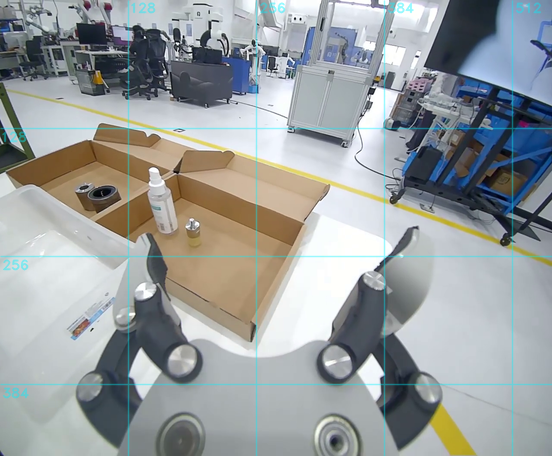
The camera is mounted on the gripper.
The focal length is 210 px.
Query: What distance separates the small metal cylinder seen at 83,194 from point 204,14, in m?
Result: 3.78 m
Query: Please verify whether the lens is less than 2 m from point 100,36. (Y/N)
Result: N
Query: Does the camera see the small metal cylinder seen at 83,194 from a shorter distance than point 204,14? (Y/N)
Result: Y
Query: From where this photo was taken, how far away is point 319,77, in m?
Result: 2.24 m
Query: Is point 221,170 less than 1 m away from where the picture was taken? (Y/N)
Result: Y
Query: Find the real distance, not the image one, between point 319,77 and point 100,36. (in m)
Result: 3.75 m
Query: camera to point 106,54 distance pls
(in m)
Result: 2.86 m
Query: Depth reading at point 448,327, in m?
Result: 0.93 m
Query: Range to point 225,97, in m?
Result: 3.46 m
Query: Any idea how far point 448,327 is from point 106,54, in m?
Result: 4.91 m
